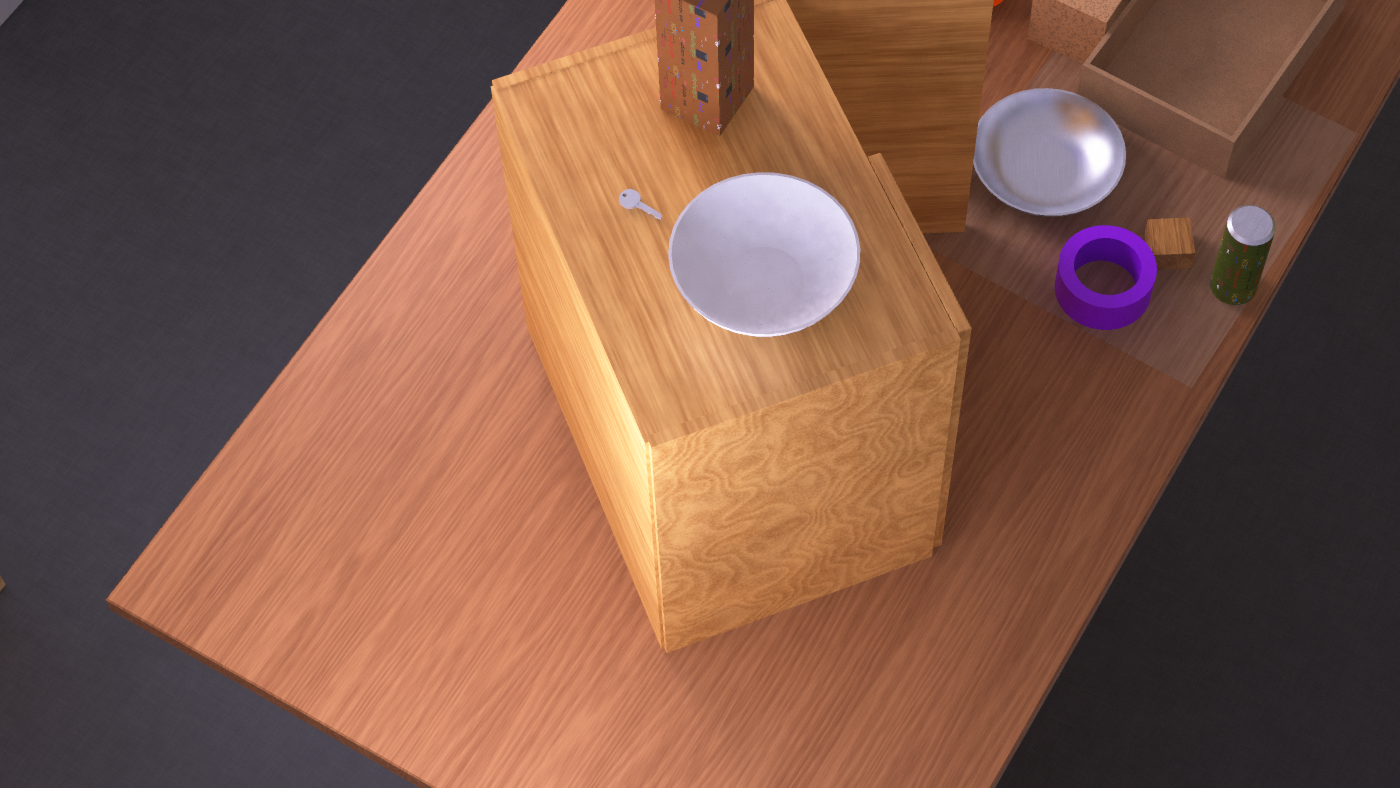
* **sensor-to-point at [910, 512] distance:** 2.70 m
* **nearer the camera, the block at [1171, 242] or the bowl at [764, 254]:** the bowl
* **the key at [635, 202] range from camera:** 2.49 m
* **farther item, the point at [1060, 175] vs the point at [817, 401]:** the point at [1060, 175]
